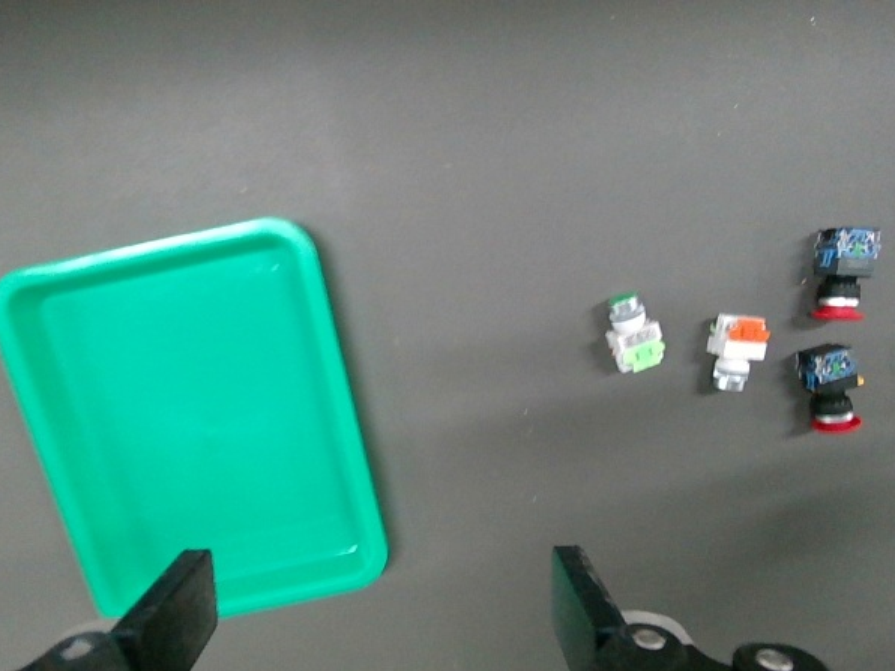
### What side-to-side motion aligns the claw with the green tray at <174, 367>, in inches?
About 8 inches to the left.

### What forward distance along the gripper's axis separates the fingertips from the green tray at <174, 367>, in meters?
About 0.34 meters, forward only.

